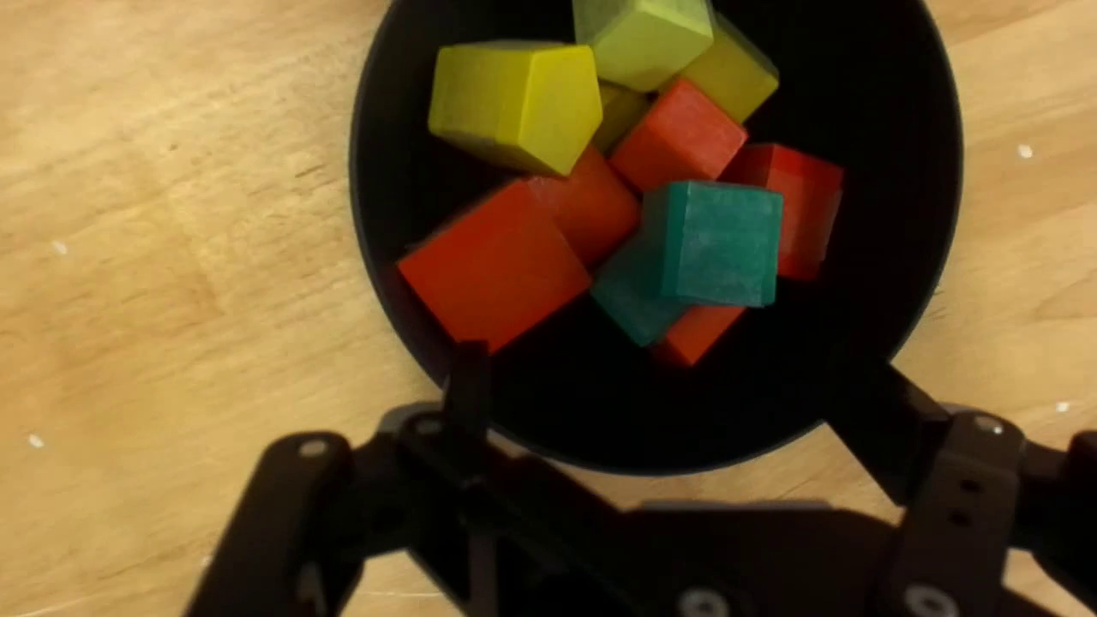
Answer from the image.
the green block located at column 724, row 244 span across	33 mm
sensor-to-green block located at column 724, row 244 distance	175 mm
